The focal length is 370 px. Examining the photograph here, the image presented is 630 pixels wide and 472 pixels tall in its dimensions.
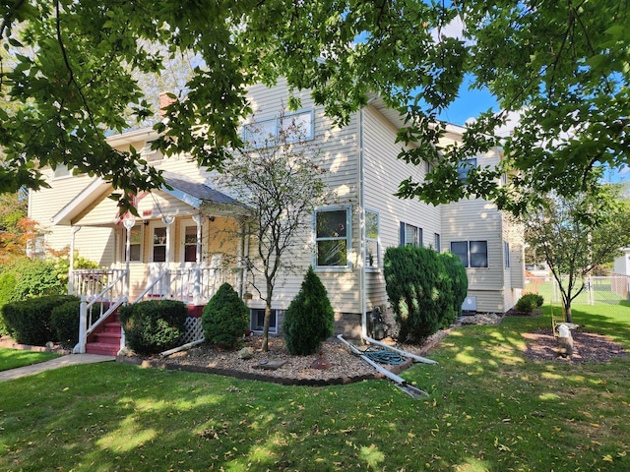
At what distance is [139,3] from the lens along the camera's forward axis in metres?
3.78

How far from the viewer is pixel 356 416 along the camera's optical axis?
474 cm

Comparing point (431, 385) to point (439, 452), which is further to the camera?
point (431, 385)

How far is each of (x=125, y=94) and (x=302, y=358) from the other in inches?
219

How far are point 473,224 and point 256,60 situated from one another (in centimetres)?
1246

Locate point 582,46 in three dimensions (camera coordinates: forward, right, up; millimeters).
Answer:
(4664, 3346, 2372)

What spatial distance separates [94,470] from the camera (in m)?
3.59

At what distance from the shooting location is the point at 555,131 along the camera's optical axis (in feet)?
14.3

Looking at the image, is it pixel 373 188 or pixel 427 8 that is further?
pixel 373 188

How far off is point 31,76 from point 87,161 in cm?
85

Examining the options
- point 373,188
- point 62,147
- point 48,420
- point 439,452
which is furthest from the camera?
point 373,188

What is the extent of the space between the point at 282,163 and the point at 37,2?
187 inches

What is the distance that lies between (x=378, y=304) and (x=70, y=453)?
7.64 meters

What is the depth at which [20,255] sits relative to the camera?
1384 centimetres

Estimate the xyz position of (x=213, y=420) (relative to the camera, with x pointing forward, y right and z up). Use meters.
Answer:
(4.66, -1.28, -2.31)

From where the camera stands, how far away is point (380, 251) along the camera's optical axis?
10.6 metres

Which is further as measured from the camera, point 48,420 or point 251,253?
point 251,253

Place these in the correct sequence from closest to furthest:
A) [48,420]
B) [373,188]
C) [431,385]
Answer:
[48,420] < [431,385] < [373,188]

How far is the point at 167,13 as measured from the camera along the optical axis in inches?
112

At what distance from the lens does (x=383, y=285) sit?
1080 cm

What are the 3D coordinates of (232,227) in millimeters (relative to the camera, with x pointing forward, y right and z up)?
(10938, -2413, 246)

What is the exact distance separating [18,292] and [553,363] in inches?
554

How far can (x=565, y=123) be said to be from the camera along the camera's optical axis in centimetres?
354
